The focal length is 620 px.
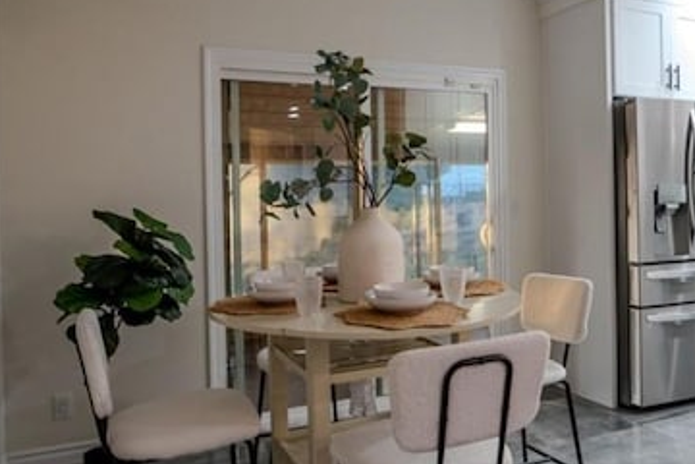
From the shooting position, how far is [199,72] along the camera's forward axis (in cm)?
347

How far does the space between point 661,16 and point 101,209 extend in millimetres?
3478

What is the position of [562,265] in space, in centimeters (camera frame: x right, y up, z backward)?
(145, -22, -402)

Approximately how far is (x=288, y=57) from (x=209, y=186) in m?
0.86

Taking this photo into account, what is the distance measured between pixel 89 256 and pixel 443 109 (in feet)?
7.29

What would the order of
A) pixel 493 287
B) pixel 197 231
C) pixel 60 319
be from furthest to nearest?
pixel 197 231 > pixel 60 319 > pixel 493 287

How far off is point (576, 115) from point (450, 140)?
2.72 ft

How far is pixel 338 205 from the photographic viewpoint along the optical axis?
3.79m

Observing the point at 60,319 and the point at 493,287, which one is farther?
the point at 60,319

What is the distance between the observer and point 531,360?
1590mm

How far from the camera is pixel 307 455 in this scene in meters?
2.19

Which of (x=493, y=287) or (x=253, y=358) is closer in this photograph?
(x=493, y=287)

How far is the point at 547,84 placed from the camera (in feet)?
13.5

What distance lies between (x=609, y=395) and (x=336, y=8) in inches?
113

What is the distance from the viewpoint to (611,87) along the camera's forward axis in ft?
11.8

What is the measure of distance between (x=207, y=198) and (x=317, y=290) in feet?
5.68

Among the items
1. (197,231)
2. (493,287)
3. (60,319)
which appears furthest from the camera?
(197,231)

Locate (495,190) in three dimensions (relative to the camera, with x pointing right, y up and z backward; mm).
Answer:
(998, 281, -4059)

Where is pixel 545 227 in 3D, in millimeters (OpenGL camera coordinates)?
(1379, 36, -4168)

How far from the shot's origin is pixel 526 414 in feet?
5.43

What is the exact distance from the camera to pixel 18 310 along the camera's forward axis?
10.6ft

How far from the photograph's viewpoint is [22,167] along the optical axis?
3.21 m

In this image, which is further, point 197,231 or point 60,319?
point 197,231
